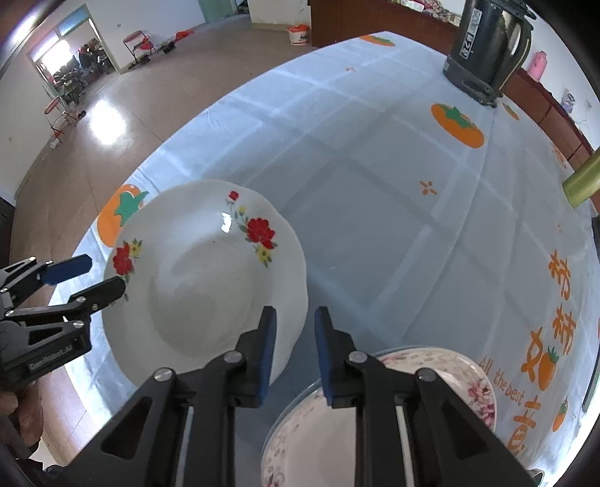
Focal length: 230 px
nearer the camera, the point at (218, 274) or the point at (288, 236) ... The point at (288, 236)
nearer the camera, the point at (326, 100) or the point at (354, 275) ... The point at (354, 275)
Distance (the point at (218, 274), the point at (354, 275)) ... 10.6 centimetres
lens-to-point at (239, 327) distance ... 16.2 centimetres
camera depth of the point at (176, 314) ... 16.8 centimetres
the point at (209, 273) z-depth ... 17.7 centimetres
